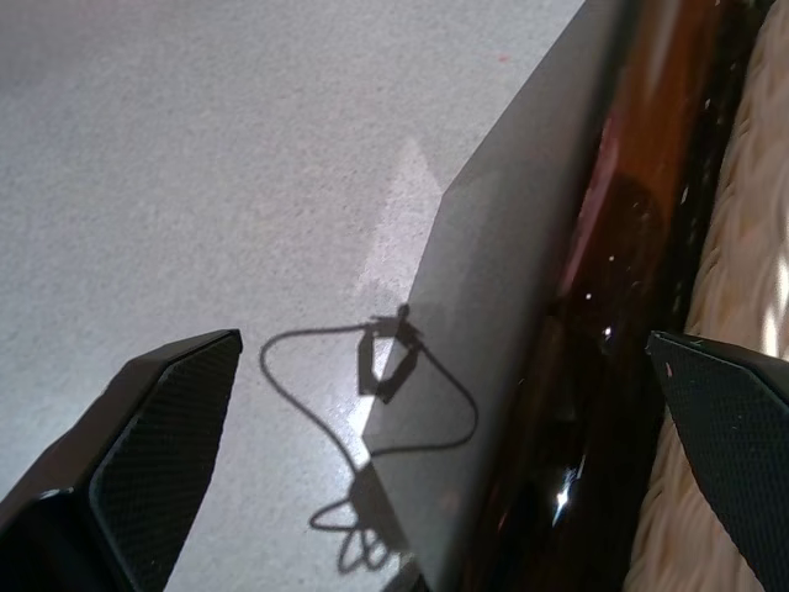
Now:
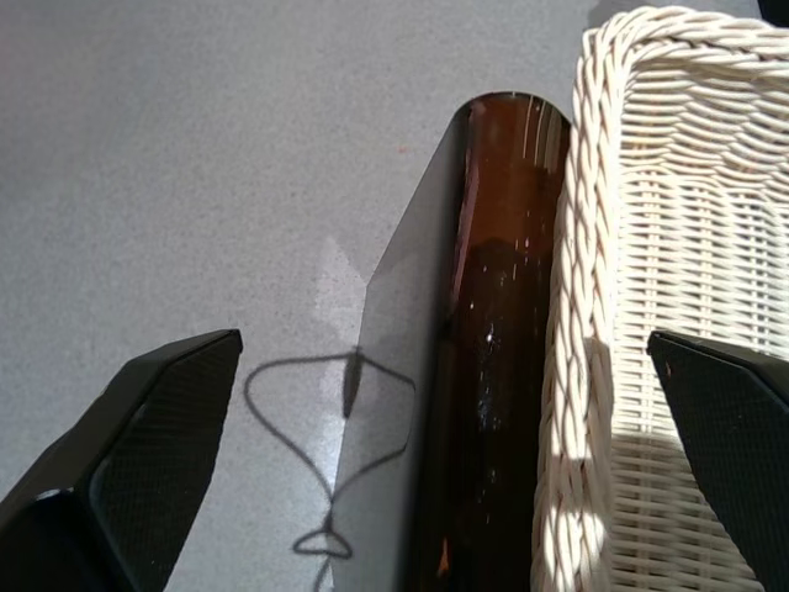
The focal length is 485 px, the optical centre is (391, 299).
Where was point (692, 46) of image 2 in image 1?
out of view
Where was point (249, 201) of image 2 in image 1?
[333, 89]
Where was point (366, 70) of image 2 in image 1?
out of view
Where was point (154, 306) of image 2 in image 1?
[222, 181]
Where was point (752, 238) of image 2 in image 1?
out of view
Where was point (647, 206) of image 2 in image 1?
out of view
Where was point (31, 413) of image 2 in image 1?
[89, 266]
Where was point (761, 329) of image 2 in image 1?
out of view
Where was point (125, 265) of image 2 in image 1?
[198, 135]
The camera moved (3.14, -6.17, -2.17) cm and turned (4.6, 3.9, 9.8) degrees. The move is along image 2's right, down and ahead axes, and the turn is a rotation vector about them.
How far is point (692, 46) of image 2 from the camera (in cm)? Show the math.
Same point in image 1: out of view, so can't triangulate
Depth ≈ 16.1 cm
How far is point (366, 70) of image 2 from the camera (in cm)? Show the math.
Same point in image 1: out of view, so can't triangulate
Depth ≈ 63.1 cm
